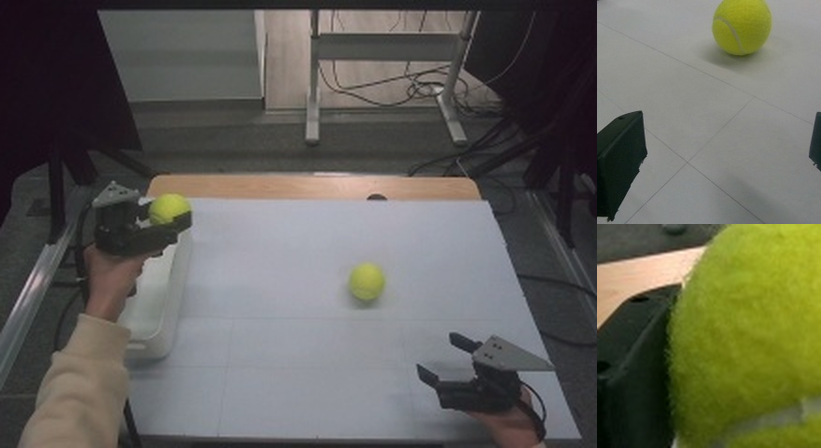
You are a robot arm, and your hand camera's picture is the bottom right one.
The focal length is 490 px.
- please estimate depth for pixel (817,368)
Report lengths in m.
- 0.067 metres
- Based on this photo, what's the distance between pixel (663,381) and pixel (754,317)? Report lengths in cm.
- 3.0 centimetres
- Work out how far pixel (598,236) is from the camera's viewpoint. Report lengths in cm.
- 164.3 centimetres
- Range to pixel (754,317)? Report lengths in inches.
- 2.9 inches
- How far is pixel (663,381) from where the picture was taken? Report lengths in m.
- 0.096 metres
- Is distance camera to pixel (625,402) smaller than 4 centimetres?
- No
